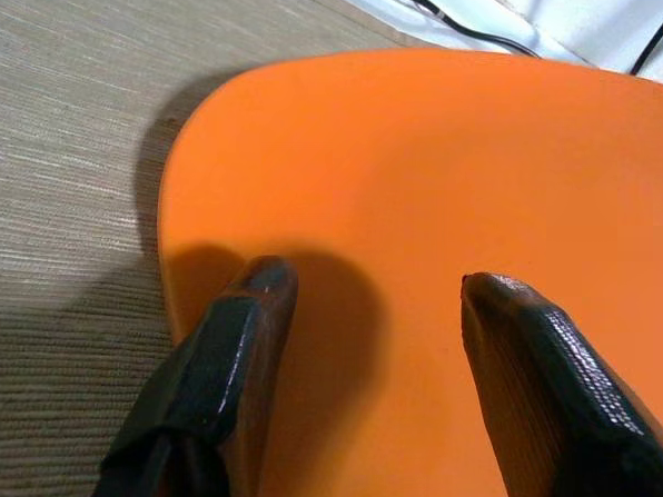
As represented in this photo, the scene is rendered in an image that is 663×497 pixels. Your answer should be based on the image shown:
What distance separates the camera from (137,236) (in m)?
0.106

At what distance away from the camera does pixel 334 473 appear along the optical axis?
8.7 cm

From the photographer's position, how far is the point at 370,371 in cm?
10.2

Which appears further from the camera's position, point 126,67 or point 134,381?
point 126,67

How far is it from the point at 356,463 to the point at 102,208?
0.080 metres

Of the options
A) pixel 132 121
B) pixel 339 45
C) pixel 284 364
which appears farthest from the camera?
pixel 339 45

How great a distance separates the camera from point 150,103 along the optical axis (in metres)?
0.131

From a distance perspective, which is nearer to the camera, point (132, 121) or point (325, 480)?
point (325, 480)

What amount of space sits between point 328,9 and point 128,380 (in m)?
0.208

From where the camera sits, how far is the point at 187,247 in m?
0.109

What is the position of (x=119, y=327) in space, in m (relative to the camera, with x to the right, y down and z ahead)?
(-0.044, 0.016, 0.094)

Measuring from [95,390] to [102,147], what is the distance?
62mm

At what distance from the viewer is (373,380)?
3.98 inches

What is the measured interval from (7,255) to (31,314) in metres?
0.014

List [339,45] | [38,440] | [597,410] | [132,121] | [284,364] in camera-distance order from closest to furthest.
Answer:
[597,410]
[38,440]
[284,364]
[132,121]
[339,45]

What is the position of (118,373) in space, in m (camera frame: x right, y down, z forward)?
(-0.042, 0.025, 0.089)

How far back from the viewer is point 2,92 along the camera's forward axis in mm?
110

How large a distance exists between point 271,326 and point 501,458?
47 mm

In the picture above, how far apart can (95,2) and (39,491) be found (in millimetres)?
141

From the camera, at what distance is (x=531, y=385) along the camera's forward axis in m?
0.067

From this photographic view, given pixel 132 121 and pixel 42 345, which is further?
pixel 132 121

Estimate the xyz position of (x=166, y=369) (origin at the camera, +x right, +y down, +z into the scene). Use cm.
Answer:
(-2.4, 1.8, 6.6)

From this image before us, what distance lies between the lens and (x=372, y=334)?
0.109 metres
